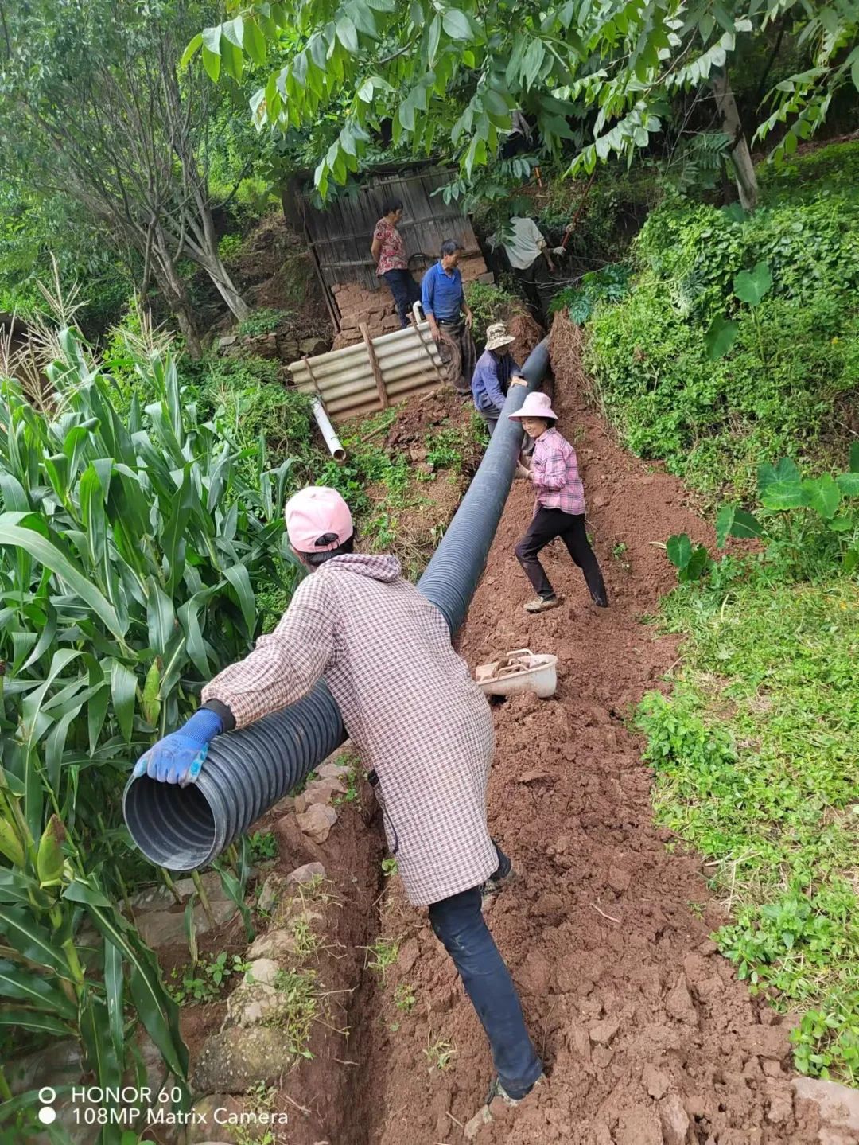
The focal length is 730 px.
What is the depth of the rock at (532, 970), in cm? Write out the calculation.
Edges: (535, 949), (535, 997)
Physical span ≈ 18.6 cm
Apparent span = 997 − 949 = 48 px
Distance from the camera = focal length × physical span ÷ apparent span = 730 × 18.6 ÷ 48 = 282.9 cm
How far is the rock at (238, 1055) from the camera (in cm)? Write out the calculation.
Edges: (197, 1059), (293, 1059)
Physical span ≈ 34.2 cm
Apparent span = 293 − 197 = 96 px
Distance from the camera = focal length × physical span ÷ apparent span = 730 × 34.2 ÷ 96 = 260.1 cm
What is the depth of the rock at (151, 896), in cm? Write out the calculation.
Edges: (130, 903), (176, 894)
Physical span ≈ 20.5 cm
Apparent span = √((176 − 130)² + (903 − 894)²) = 47 px
Distance from the camera = focal length × physical span ÷ apparent span = 730 × 20.5 ÷ 47 = 318.4 cm
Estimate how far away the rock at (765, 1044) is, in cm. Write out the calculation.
Edges: (745, 1044), (790, 1044)
Physical span ≈ 14.5 cm
Apparent span = 790 − 745 = 45 px
Distance from the camera = focal length × physical span ÷ apparent span = 730 × 14.5 ÷ 45 = 235.2 cm
